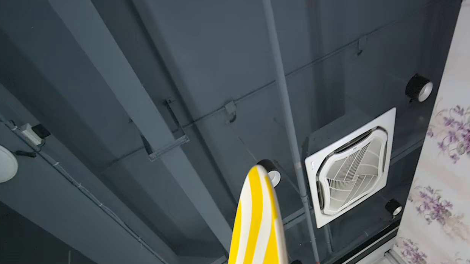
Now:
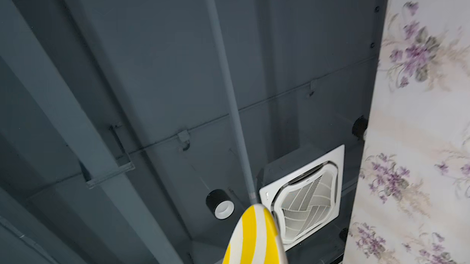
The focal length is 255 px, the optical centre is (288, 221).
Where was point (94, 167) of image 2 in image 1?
[154, 141]
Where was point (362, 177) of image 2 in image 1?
[430, 135]
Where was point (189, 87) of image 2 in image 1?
[234, 56]
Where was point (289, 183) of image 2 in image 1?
[335, 151]
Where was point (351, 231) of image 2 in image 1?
[411, 196]
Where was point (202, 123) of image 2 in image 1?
[247, 92]
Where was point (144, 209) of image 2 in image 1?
[197, 180]
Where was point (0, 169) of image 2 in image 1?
[79, 146]
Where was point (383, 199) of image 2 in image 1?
[455, 158]
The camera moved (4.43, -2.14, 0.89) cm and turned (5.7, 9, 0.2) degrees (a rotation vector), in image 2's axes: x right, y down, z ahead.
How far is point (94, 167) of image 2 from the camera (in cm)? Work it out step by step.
Same point in image 1: (154, 141)
Lens distortion: small, but non-square pixels can throw off triangulation
Estimated depth: about 154.0 cm
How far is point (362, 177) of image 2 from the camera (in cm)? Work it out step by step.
Same point in image 1: (430, 135)
Lens distortion: small, but non-square pixels can throw off triangulation
Estimated depth: about 63.4 cm
